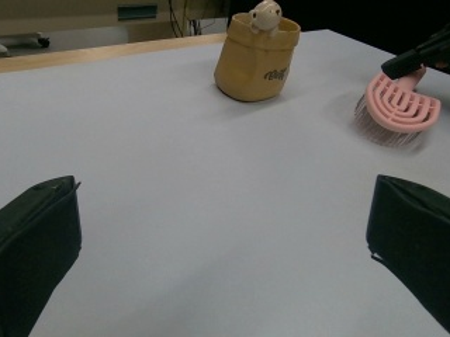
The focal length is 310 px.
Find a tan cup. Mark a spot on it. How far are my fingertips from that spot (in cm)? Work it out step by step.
Where the fingertips would meet: pixel (217, 188), depth ≈ 11.4 cm
Tan cup: pixel (256, 54), depth ≈ 30.8 cm
Ahead = object depth − fingertip depth = 30.8 − 11.4 = 19.4 cm
Right of the fingertips ≈ 5.6 cm
Down from the fingertips ≈ -12.4 cm
Total distance = √(ahead² + right² + down²) = √(19.4² + 5.6² + (-12.4)²) = 23.7 cm
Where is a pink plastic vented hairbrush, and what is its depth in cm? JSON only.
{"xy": [397, 113], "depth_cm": 31.5}
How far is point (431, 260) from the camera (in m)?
0.072
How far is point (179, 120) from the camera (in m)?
0.299
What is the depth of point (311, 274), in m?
0.182
